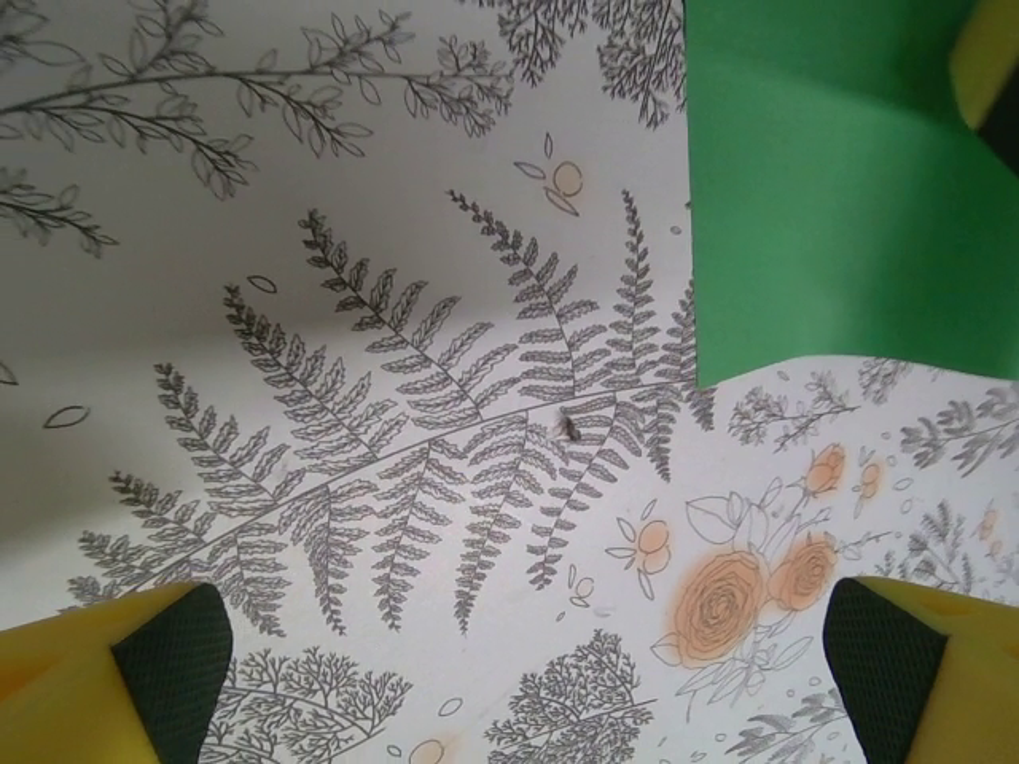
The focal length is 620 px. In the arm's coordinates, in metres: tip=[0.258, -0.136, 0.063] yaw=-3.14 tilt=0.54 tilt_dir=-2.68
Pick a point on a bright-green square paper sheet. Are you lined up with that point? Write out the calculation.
Bright-green square paper sheet: at (857, 218)
Going straight down, the gripper lands at: (415, 495)
Gap right in the image ≈ 0.140 m
Gap up in the image ≈ 0.060 m
Image right, in the arm's axes = (cos(yaw), sin(yaw)) = (cos(-3.14), sin(-3.14)) = (-1.000, -0.002)
Image up, in the arm's axes = (-sin(yaw), cos(yaw)) = (0.002, -1.000)
Move = gap right × image right + gap up × image up = 0.140 × (-1.000, -0.002) + 0.060 × (0.002, -1.000) = (-0.140, -0.060) m
Goal = tip + move = (0.258, -0.136) + (-0.140, -0.060) = (0.118, -0.196) m
Distance to move = √((-0.140)² + (-0.060)²) = 0.152 m
Lined up (within 0.02 m)? 0.152 ≥ 0.02, so no
